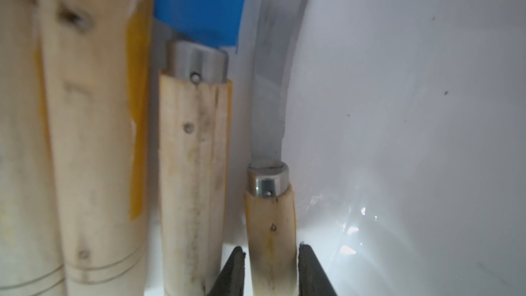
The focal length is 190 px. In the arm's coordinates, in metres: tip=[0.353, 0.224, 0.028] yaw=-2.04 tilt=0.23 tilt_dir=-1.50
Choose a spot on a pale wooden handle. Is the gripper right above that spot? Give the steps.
Pale wooden handle: pixel (270, 213)
Spot straight below the gripper: (260, 254)
Error right in the picture ≈ 0.004 m
Error up in the picture ≈ 0.026 m
Picture right, in the arm's axes = (cos(yaw), sin(yaw)) = (cos(-2.04), sin(-2.04)) = (-0.452, -0.892)
Picture up, in the arm's axes = (-sin(yaw), cos(yaw)) = (0.892, -0.452)
Move = error right × picture right + error up × picture up = 0.004 × (-0.452, -0.892) + 0.026 × (0.892, -0.452) = (0.021, -0.015) m
New position = tip + move = (0.353, 0.224) + (0.021, -0.015) = (0.374, 0.209) m
Length of the move = √(0.021² + (-0.015)²) = 0.026 m
Lined up (within 0.02 m)? 0.026 ≥ 0.02, so no
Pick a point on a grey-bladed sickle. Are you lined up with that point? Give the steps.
Grey-bladed sickle: pixel (276, 14)
Spot straight below the gripper: (260, 254)
Error right in the picture ≈ 0.006 m
Error up in the picture ≈ 0.096 m
Picture right, in the arm's axes = (cos(yaw), sin(yaw)) = (cos(-2.04), sin(-2.04)) = (-0.452, -0.892)
Picture up, in the arm's axes = (-sin(yaw), cos(yaw)) = (0.892, -0.452)
Move = error right × picture right + error up × picture up = 0.006 × (-0.452, -0.892) + 0.096 × (0.892, -0.452) = (0.083, -0.049) m
New position = tip + move = (0.353, 0.224) + (0.083, -0.049) = (0.436, 0.175) m
Length of the move = √(0.083² + (-0.049)²) = 0.096 m
Lined up (within 0.02 m)? 0.096 ≥ 0.02, so no
